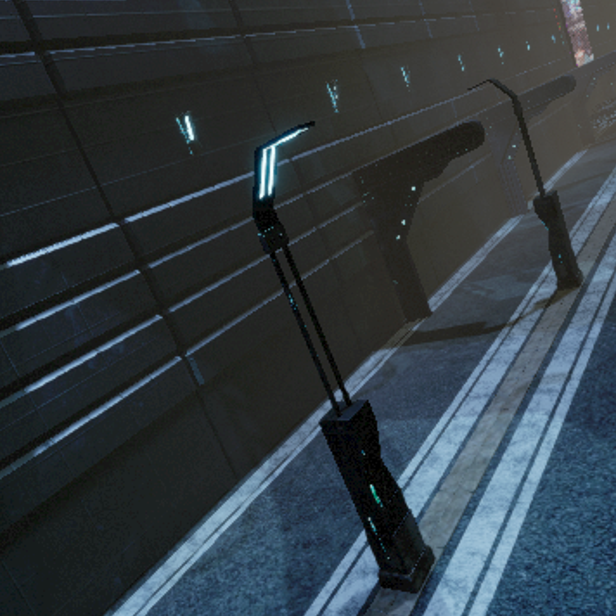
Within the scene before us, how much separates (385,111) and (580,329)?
10643 mm

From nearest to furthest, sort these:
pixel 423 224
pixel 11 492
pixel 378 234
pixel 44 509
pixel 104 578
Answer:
pixel 11 492, pixel 44 509, pixel 104 578, pixel 378 234, pixel 423 224

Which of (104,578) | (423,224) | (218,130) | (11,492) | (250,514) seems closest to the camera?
(11,492)

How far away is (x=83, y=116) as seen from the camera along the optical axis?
33.8 feet

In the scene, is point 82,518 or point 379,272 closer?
point 82,518

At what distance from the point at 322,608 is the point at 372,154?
46.9 feet

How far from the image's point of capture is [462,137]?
1522cm

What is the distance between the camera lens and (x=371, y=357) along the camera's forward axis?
53.0ft

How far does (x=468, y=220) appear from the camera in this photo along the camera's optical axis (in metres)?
24.0

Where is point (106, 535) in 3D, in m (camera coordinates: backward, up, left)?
(-8.91, -3.93, 3.48)

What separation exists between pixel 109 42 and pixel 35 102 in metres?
2.44

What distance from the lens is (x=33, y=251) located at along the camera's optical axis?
30.1ft

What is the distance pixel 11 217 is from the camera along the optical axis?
28.8 ft

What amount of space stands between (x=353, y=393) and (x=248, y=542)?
555 cm

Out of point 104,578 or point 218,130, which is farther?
point 218,130

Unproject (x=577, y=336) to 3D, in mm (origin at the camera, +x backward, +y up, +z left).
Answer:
(-12501, -670, -5587)

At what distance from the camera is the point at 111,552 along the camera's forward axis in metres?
8.92

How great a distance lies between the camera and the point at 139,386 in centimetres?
982

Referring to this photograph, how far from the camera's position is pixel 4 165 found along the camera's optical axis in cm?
886

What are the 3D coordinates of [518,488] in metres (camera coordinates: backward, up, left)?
(-8.25, -2.64, -2.99)

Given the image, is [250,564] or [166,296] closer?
[250,564]

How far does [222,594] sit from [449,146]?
12.3m

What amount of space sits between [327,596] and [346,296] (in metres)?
9.70
